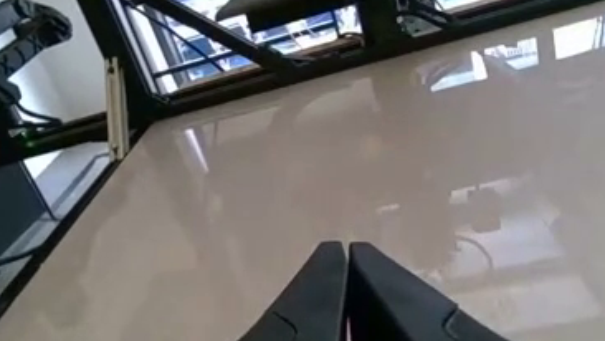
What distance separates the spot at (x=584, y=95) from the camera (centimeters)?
47.3
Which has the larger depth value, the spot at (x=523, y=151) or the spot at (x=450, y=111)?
spot at (x=450, y=111)
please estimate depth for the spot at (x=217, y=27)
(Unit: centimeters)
73.8
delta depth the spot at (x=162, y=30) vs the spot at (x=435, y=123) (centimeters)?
26.3
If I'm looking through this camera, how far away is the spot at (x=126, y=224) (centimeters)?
52.3
